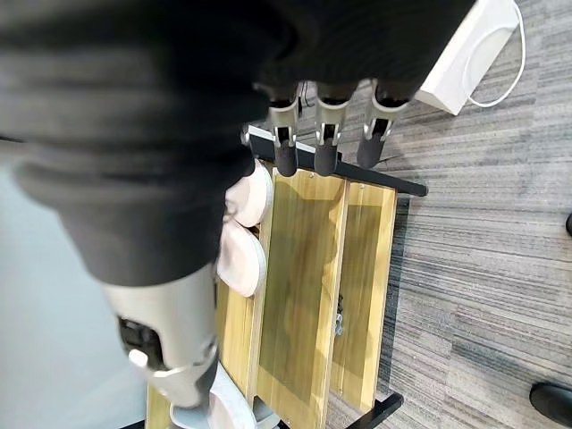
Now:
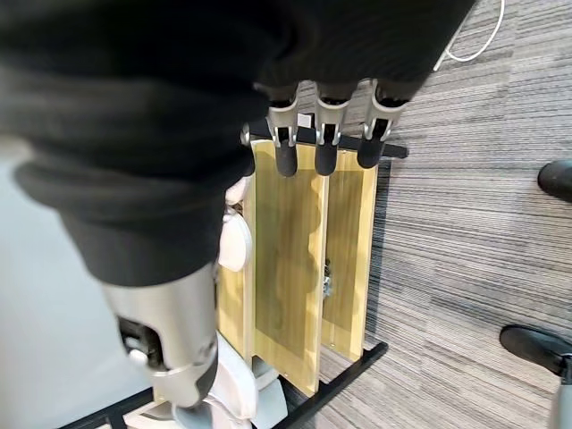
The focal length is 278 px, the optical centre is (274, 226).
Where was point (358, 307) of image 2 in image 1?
[372, 349]
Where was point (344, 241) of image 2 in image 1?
[359, 278]
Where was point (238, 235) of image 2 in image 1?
[251, 256]
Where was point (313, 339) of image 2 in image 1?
[321, 381]
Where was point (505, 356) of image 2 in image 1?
[536, 418]
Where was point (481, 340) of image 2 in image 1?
[508, 399]
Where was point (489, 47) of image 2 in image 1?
[510, 95]
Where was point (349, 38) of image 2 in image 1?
on the gripper
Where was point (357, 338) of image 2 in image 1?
[369, 386]
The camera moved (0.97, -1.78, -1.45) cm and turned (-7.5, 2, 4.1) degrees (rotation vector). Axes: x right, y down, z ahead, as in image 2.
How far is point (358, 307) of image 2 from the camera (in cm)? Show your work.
Same point in image 1: (372, 349)
Lens distortion: small
Without the rotation = (372, 349) rotated by (7.5, -2, -4.1) degrees = (364, 300)
Shift in y = 300 - 307 = -7 px, too small to triangulate
Depth by eye ≈ 71.7 cm
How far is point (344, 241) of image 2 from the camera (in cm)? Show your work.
Same point in image 1: (359, 278)
Lens distortion: small
Without the rotation = (359, 278) rotated by (7.5, -2, -4.1) degrees = (349, 235)
Shift in y = 235 - 241 = -6 px, too small to triangulate
Depth by eye ≈ 72.5 cm
